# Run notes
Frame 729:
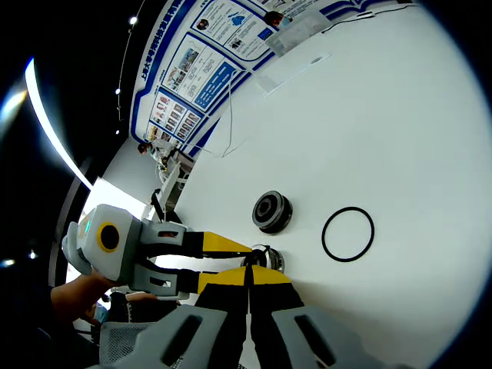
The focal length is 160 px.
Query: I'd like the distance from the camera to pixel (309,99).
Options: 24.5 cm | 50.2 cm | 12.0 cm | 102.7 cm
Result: 24.5 cm
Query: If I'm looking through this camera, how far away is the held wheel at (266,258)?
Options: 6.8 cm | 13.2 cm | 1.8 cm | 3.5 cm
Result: 13.2 cm
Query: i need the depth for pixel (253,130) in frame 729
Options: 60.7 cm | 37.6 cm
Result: 37.6 cm
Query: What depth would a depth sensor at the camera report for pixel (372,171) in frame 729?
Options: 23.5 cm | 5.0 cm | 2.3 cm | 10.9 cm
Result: 10.9 cm
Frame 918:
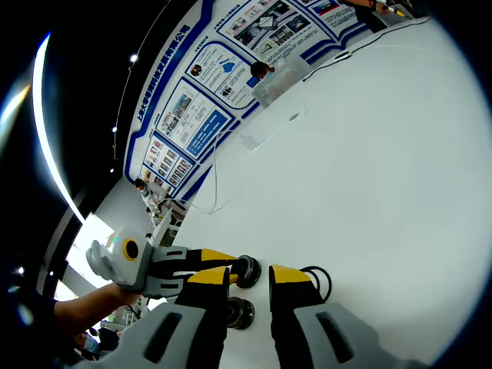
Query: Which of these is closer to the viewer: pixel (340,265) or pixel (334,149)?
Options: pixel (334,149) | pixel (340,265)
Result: pixel (340,265)
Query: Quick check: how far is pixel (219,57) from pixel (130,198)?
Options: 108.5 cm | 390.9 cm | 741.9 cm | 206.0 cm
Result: 390.9 cm
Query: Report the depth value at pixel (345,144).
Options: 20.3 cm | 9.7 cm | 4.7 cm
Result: 20.3 cm
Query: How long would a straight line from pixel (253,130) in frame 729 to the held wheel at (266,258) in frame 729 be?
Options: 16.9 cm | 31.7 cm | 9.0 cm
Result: 31.7 cm
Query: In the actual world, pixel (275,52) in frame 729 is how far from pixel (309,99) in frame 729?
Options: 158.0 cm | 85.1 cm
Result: 85.1 cm
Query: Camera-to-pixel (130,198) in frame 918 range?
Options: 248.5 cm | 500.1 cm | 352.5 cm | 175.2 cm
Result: 352.5 cm
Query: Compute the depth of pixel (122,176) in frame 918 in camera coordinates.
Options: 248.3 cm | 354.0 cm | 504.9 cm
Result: 354.0 cm
